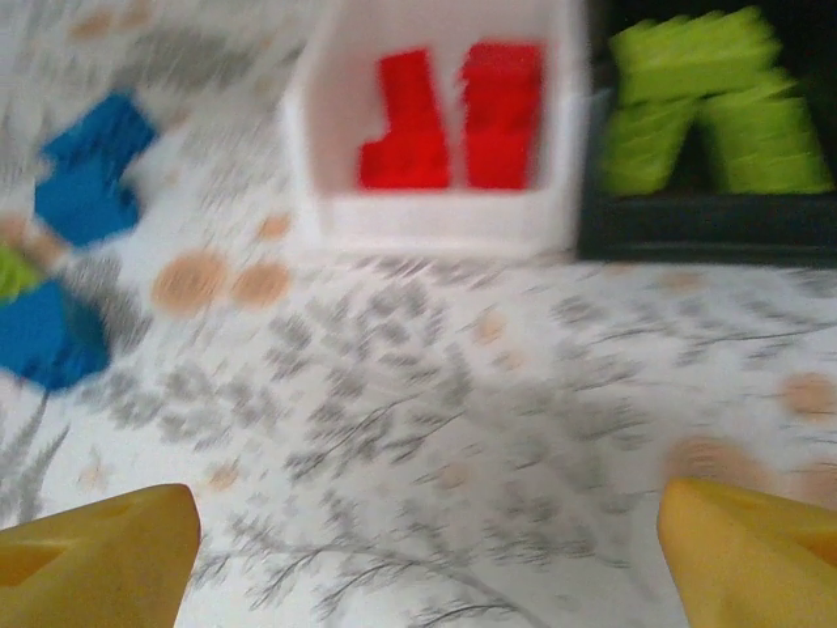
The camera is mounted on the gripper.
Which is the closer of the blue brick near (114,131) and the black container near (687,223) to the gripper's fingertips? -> The black container.
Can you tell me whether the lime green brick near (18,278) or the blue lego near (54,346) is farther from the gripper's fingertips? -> The lime green brick.
